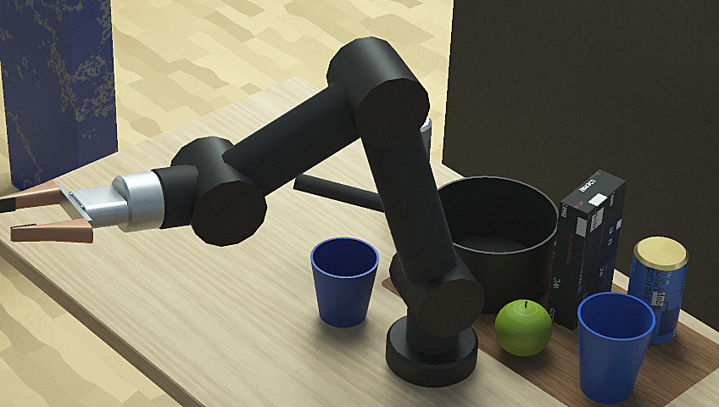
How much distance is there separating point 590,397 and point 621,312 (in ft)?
0.35

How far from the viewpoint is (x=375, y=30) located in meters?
4.18

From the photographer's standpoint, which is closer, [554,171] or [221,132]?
[221,132]

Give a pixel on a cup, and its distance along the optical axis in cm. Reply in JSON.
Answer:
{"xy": [612, 344], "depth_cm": 202.6}

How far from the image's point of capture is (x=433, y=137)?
3.81m

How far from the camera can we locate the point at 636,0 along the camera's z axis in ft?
8.47

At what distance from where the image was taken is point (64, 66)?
3.25 meters

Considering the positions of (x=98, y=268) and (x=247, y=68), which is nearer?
(x=98, y=268)

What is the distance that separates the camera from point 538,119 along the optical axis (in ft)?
9.30

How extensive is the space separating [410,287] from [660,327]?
329 millimetres

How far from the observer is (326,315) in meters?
2.19

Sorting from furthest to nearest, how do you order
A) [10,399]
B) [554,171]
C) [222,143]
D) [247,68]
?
[247,68], [10,399], [554,171], [222,143]

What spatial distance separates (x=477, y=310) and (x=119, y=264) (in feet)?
1.63

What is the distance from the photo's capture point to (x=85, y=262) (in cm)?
228.4

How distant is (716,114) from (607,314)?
1.829 feet

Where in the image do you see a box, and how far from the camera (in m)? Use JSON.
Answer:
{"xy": [585, 245], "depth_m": 2.131}

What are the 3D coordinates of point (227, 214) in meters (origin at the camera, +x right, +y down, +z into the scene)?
(-0.139, 0.012, 1.890)

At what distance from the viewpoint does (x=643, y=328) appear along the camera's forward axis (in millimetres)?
2084

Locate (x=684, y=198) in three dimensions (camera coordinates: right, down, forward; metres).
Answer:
(0.484, -0.007, 2.658)
